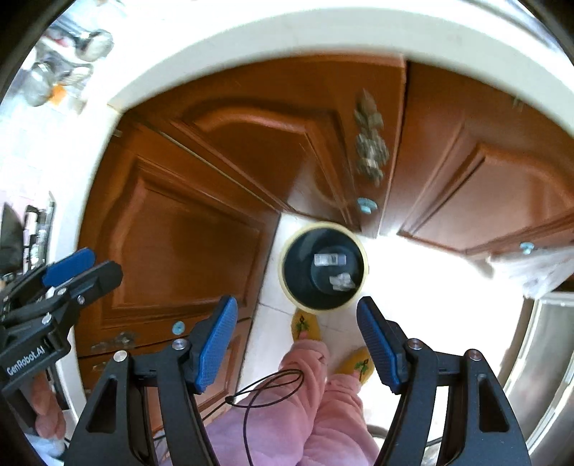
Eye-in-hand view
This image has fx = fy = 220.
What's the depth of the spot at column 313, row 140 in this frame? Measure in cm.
~23.0 centimetres.
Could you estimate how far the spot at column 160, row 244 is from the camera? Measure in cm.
~37.8 centimetres.
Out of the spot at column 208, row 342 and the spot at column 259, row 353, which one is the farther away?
The spot at column 259, row 353.
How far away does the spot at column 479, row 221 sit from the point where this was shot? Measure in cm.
~29.8 centimetres.
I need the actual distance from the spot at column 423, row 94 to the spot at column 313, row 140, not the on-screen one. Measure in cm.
~14.2 centimetres.
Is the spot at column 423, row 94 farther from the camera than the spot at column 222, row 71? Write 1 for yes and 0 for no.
0
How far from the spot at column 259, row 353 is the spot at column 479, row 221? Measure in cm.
~90.0 centimetres.
